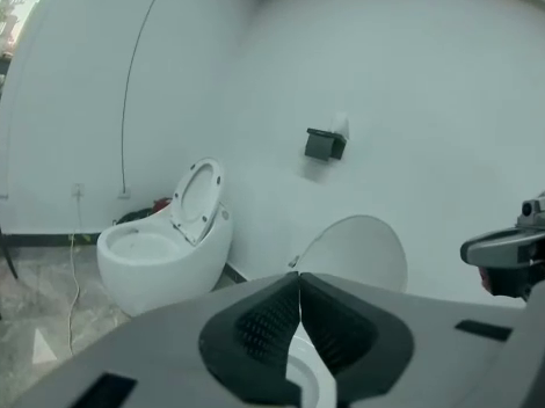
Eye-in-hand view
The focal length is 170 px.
Quick check: width of the small black box fixture @ column 325, row 145?
1. 34.9 cm 2. 9.3 cm 3. 18.1 cm
3
Need depth of the small black box fixture @ column 325, row 145 from the camera.
1. 29.6 cm 2. 48.4 cm 3. 79.3 cm 4. 129.9 cm
3
What's the distance from my viewpoint to the toilet seat @ column 196, row 198?
1. 390.2 cm 2. 85.8 cm 3. 182.9 cm
2
